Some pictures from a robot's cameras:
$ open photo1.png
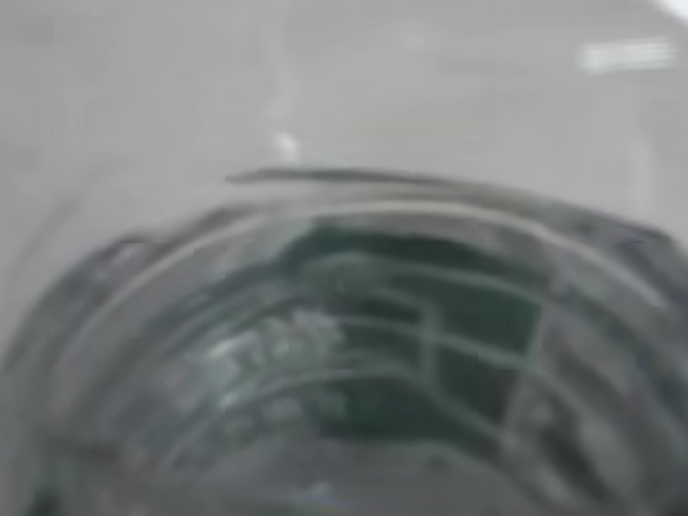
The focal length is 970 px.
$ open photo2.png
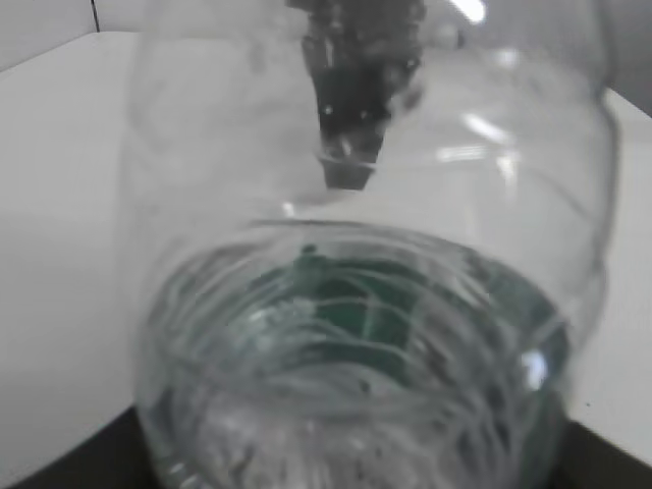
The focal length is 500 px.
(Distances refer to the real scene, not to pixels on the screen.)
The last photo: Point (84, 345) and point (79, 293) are 3.2 cm apart.
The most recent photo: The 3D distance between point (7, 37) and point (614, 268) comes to 54.2 cm.
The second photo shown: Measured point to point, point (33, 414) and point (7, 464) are 1.7 cm apart.
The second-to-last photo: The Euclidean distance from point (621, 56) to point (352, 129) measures 10.6 cm.
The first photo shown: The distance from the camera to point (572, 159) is 27.5 cm.
